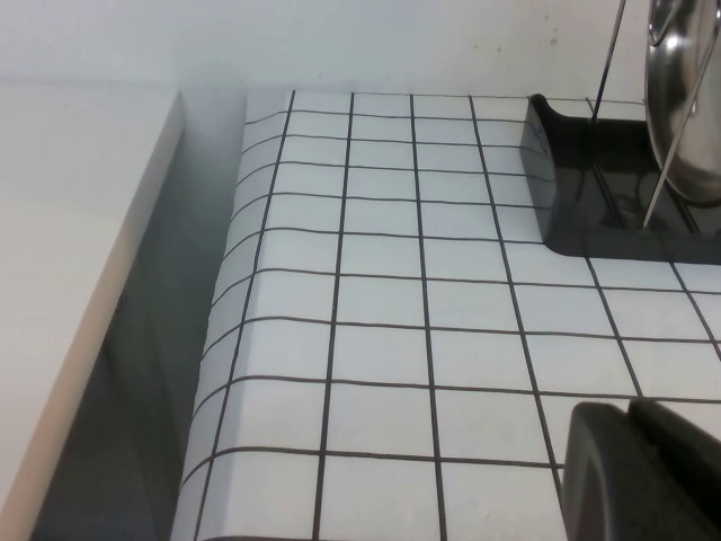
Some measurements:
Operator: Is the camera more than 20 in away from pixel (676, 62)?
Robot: Nope.
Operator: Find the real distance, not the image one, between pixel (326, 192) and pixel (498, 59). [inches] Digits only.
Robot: 8
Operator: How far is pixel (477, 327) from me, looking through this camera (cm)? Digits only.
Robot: 36
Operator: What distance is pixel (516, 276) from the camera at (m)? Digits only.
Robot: 0.40
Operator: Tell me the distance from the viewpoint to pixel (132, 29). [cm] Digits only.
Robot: 54
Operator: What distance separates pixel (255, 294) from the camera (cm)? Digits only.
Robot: 38
